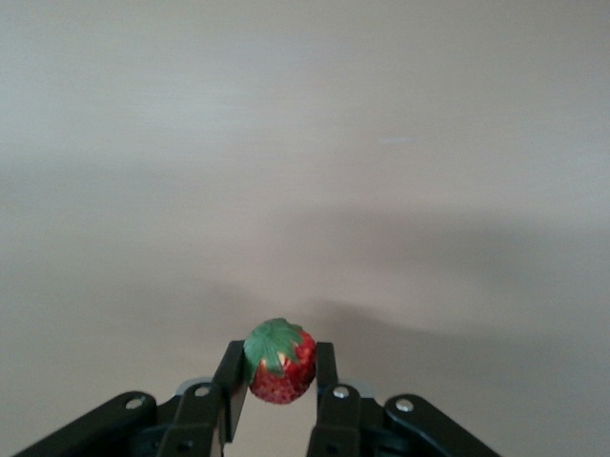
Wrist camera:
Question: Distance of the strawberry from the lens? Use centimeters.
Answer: Approx. 14.2 cm.

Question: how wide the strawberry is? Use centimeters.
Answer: Approx. 2.7 cm.

